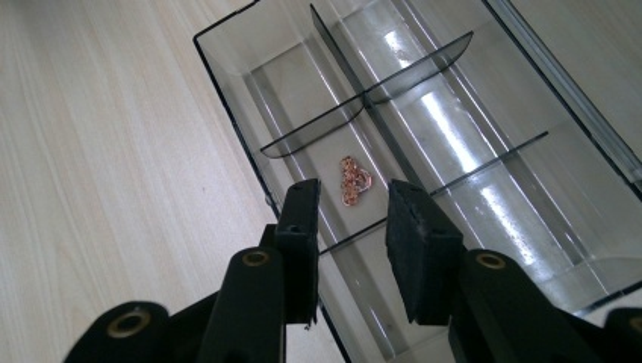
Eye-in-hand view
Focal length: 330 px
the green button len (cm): green button not found
small copper-coloured trinket position in the image: [353, 180]
